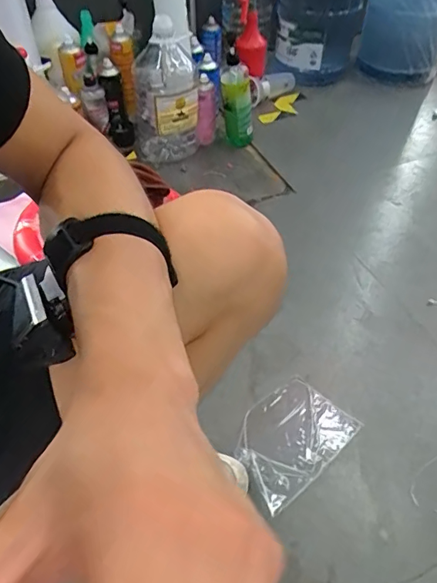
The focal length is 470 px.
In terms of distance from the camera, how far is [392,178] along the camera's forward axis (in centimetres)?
125.1

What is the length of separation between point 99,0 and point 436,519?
147.7cm

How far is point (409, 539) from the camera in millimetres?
657

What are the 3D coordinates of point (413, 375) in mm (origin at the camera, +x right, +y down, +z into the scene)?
(347, 149, 835)

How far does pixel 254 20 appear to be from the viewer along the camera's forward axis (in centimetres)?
143.4

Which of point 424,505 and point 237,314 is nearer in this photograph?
point 237,314

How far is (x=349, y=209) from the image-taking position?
1.394 meters

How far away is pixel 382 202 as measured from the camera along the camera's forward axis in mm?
1232

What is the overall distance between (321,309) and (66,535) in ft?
2.783

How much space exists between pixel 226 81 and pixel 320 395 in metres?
0.823

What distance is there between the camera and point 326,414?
31.20 inches

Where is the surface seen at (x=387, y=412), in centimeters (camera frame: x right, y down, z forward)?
(28.5, 20.4, 78.6)

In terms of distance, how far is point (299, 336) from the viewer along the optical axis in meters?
0.897

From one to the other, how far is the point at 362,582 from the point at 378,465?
168mm

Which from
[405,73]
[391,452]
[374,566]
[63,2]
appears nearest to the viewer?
[374,566]

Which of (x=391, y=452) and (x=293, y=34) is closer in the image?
(x=391, y=452)

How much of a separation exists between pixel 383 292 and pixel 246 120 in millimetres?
597

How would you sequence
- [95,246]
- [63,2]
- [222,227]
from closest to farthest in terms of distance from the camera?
[95,246] < [222,227] < [63,2]

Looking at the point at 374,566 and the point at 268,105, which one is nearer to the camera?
the point at 374,566

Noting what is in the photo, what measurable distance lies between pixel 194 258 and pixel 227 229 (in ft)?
0.105

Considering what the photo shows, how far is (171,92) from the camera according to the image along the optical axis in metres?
1.194

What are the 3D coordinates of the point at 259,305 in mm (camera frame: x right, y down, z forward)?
(32, 11, 366)

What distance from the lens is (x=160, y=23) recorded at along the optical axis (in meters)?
1.076
